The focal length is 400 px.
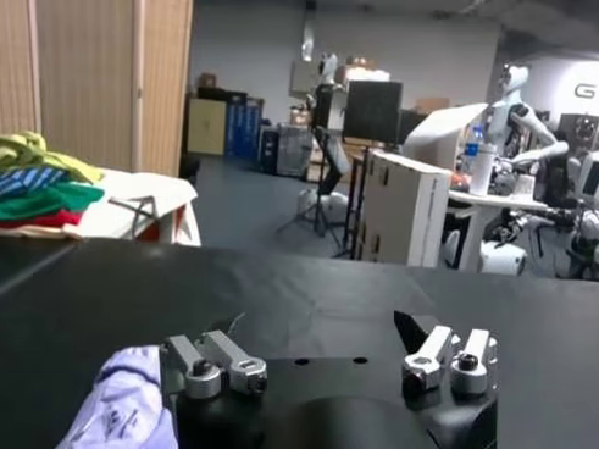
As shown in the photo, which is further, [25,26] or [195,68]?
[195,68]

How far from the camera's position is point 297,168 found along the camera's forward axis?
6.451 metres

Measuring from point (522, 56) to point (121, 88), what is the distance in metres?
5.552

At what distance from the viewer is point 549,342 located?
47.6 cm

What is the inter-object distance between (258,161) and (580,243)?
5361 millimetres

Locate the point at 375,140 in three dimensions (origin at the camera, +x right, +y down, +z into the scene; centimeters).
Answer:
(43.7, -48.1, 230.3)

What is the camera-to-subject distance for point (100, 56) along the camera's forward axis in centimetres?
198.1

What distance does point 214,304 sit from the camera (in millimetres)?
480

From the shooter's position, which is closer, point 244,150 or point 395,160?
point 395,160

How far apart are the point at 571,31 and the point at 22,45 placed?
6.150m

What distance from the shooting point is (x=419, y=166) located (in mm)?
1482

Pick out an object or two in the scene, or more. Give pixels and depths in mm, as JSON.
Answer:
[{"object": "shirt", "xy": [123, 403], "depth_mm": 262}]

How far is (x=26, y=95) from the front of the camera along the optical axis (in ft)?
6.580

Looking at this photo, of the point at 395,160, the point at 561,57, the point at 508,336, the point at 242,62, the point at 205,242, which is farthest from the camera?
the point at 242,62

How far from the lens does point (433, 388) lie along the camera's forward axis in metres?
0.152

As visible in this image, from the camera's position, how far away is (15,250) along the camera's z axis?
1.865ft

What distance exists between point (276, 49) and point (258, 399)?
266.05 inches

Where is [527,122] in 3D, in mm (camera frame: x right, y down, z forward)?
(1511, -674, 2605)
